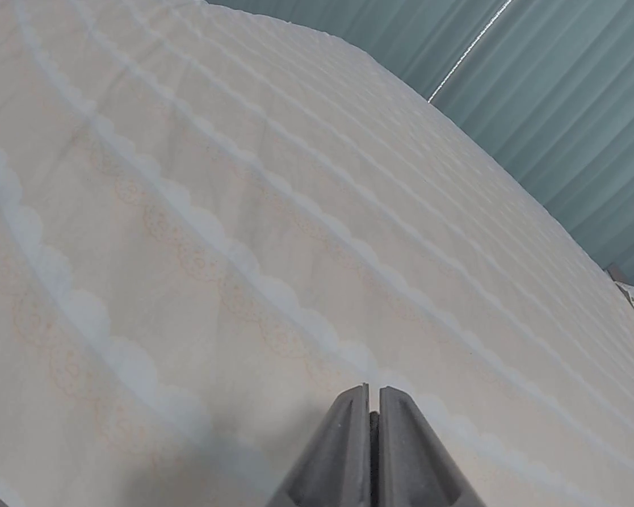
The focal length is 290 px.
Q: At what distance from the camera does pixel (457, 409) appear? Report lengths in mm. Tell me briefly.
A: Maybe 166 mm.
Q: Can you see whether pixel (397, 22) or pixel (235, 151) is farther from the camera? Answer in a sentence.
A: Pixel (397, 22) is further away.
Q: Straight-line distance, pixel (483, 25) to pixel (457, 409)? Report lengths in mm. Tell me briefly.
A: Looks like 1504 mm.
Q: Estimate depth: pixel (617, 180). Report lengths in mm. Answer in a sentence.
A: It's roughly 935 mm from the lens.
Q: Pixel (475, 461) vs pixel (242, 159), which is nearer the lens? Answer in a sentence.
A: That's pixel (475, 461).
Q: Where along the depth axis is pixel (483, 25), counting from the camera? Report lengths in mm. Answer in a sentence.
A: The depth is 957 mm.
Q: Judging from the image, how far is pixel (397, 22) from pixel (235, 151)? Report lengths in mm. Tell me briefly.
A: Somewhere around 1427 mm.
Q: What is the Euclidean distance between pixel (617, 180) and pixel (475, 461)? Report lengths in mm. Answer in a sentence.
A: The distance is about 1621 mm.
